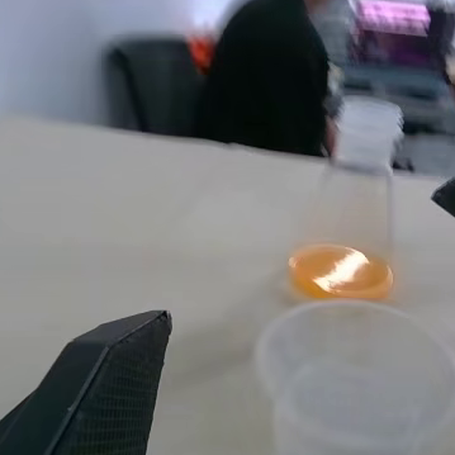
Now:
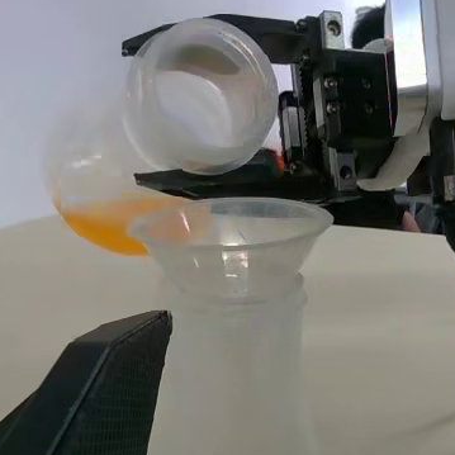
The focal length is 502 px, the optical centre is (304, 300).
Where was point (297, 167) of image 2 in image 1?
moved
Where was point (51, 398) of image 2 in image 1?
on the gripper
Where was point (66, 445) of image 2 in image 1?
on the gripper
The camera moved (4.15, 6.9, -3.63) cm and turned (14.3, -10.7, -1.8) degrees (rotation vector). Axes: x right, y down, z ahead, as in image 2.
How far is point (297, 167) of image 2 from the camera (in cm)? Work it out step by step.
Match in image 1: it moved, so can't triangulate
Depth by eye: about 20.1 cm
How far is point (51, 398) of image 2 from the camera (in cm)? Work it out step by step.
Match in image 1: it moves with the camera, so can't triangulate
Depth by eye: about 6.3 cm
